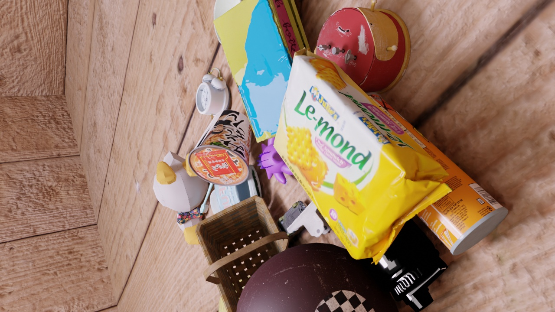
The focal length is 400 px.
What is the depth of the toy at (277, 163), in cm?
75.2
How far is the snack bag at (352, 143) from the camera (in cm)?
48.2
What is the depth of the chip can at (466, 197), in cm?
49.1
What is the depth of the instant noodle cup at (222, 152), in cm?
82.1
